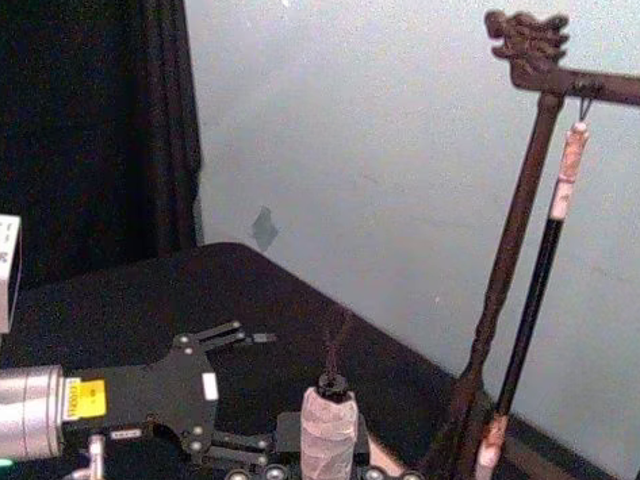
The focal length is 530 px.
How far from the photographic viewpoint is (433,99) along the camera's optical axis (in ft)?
1.759

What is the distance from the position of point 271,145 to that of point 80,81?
12.28 inches

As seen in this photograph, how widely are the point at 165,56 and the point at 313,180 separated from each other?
0.346 meters

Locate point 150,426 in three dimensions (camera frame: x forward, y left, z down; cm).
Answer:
(32.8, 10.7, 11.9)

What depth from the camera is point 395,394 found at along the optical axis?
0.555m

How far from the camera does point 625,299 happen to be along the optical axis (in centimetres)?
43.9

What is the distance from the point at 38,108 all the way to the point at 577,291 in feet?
2.416

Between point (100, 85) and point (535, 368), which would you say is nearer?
point (535, 368)

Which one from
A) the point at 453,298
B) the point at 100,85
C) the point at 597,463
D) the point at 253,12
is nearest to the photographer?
the point at 597,463

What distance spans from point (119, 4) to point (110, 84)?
0.119 m

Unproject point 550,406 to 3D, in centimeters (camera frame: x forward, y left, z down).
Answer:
(51.5, -22.1, 16.1)

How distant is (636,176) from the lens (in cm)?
41.2

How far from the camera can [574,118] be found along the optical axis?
43.8 cm

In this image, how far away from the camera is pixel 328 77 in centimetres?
64.1

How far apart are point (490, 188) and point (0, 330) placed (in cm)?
42.3

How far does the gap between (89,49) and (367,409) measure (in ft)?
2.150

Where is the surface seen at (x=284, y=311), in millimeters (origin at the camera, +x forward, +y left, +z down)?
(695, 47, 94)

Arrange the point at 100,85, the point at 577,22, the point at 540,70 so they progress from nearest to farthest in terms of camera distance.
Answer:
the point at 540,70
the point at 577,22
the point at 100,85

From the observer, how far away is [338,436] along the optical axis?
0.124 meters

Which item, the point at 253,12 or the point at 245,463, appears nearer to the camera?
the point at 245,463

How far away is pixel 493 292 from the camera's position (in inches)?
13.26

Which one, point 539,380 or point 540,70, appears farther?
point 539,380

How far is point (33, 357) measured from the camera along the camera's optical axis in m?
0.586
